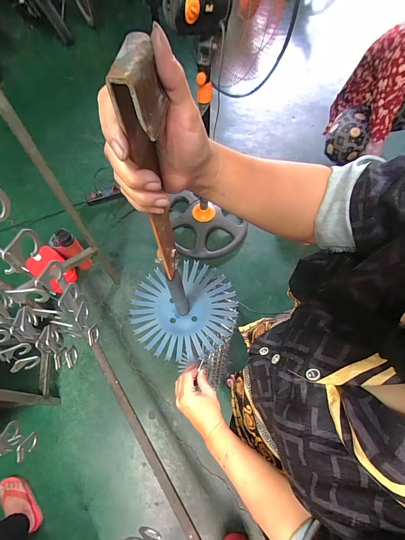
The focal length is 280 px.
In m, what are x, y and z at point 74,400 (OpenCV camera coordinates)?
(-0.608, 0.623, 1.176)

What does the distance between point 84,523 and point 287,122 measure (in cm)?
266.1

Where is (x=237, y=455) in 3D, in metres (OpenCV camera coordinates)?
(0.053, 0.283, 0.384)

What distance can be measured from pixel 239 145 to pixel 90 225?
1179 millimetres

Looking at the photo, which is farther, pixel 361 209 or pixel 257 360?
pixel 257 360

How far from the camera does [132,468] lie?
1049 mm

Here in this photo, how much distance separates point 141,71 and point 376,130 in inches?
71.15

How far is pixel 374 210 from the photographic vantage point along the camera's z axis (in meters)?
0.28

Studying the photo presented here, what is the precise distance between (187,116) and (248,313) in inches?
48.34

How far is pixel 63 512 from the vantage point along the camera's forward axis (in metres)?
0.97

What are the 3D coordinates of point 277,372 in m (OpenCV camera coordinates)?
(0.089, 0.125, 0.321)

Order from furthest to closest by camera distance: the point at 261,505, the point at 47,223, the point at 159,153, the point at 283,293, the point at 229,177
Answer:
1. the point at 47,223
2. the point at 283,293
3. the point at 261,505
4. the point at 229,177
5. the point at 159,153

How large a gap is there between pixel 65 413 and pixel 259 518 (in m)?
1.15

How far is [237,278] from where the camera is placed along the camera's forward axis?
153.4 cm

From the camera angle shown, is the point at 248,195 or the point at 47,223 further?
the point at 47,223

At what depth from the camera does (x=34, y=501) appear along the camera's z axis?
0.98 m

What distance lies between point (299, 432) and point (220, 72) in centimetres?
119.1

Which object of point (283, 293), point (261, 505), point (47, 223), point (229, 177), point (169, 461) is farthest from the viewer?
point (47, 223)

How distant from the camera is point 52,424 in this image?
3.746ft

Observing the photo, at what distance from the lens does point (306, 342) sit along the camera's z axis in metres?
0.29

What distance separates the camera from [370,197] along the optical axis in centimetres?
28.2

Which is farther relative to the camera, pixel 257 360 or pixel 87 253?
pixel 87 253

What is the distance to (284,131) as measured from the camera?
2.21 m
